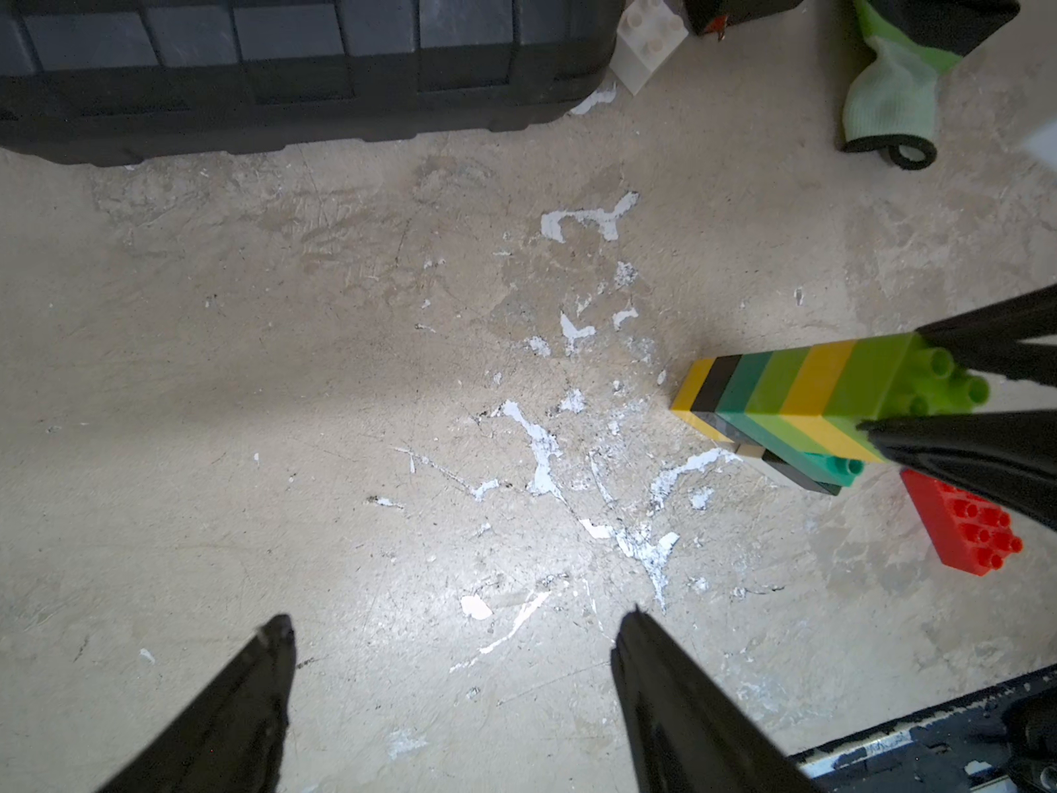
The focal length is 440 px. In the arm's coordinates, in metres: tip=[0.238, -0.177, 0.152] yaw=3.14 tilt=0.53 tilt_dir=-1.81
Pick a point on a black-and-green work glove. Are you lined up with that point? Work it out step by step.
Black-and-green work glove: pixel (922, 34)
Going straight down, the gripper lands at: (430, 504)
Offset right in the image ~ 0.280 m
Offset up in the image ~ 0.245 m
Image right, in the arm's axes = (cos(yaw), sin(yaw)) = (cos(3.14), sin(3.14)) = (-1.000, 0.002)
Image up, in the arm's axes = (-sin(yaw), cos(yaw)) = (-0.002, -1.000)
Move = offset right * image right + offset up * image up = 0.280 * (-1.000, 0.002) + 0.245 * (-0.002, -1.000) = (-0.280, -0.244) m
Goal = tip + move = (0.238, -0.177) + (-0.280, -0.244) = (-0.042, -0.421) m
Distance to move = sqrt((-0.280)**2 + (-0.244)**2) = 0.371 m
Lined up (within 0.02 m)? 0.371 >= 0.02, so no
